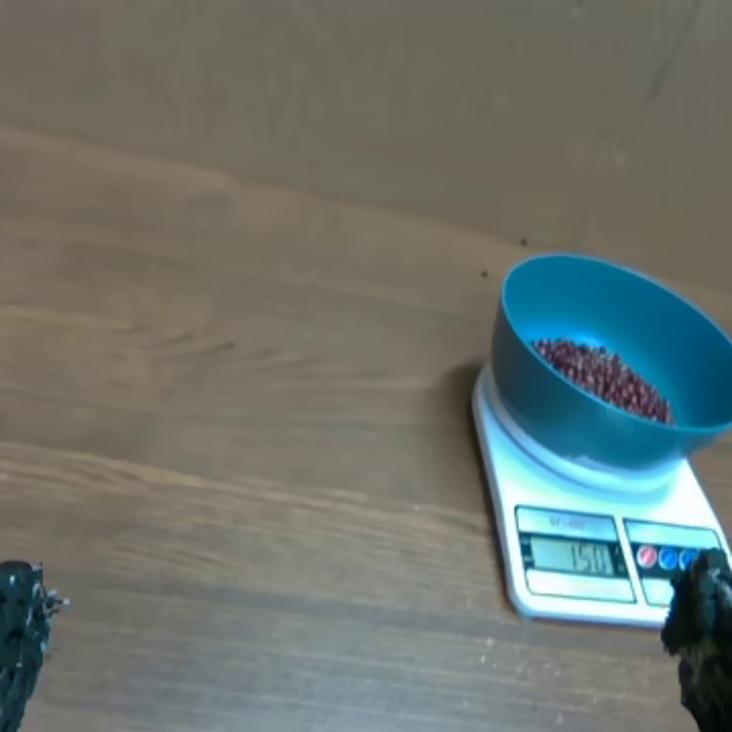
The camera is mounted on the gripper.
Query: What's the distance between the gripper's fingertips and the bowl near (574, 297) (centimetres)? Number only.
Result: 42.9
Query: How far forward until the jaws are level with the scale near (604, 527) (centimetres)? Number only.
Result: 24.8
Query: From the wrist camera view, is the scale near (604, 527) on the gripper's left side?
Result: No.
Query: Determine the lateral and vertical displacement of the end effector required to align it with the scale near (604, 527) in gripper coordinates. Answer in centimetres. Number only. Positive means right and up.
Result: [14.3, -19.2]
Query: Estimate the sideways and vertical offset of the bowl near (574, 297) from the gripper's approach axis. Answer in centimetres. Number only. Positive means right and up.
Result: [15.0, -9.6]
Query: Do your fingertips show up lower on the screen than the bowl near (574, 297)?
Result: Yes.
